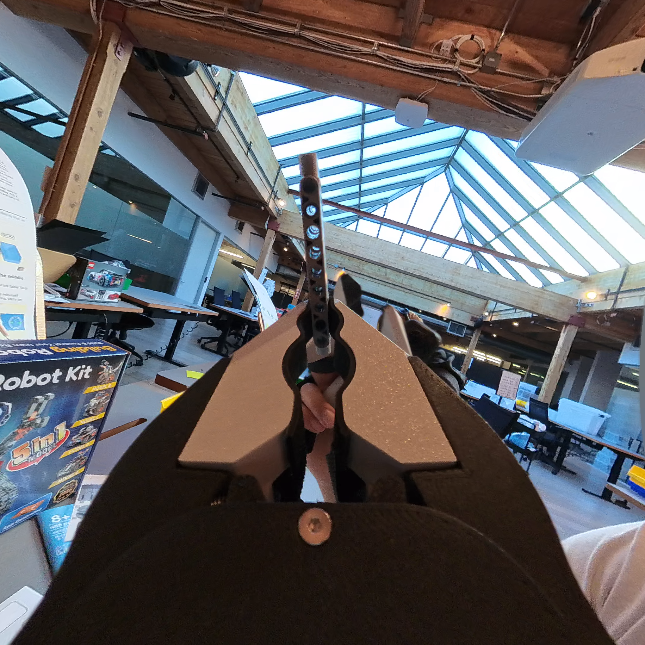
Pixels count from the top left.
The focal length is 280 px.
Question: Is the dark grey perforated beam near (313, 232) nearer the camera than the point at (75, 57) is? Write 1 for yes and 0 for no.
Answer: 1

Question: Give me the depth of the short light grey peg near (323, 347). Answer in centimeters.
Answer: 13.3 centimeters

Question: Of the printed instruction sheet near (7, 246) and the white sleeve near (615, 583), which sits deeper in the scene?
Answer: the printed instruction sheet

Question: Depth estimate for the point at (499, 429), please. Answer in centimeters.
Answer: 110.1 centimeters

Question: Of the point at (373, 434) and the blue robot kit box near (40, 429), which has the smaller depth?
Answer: the point at (373, 434)

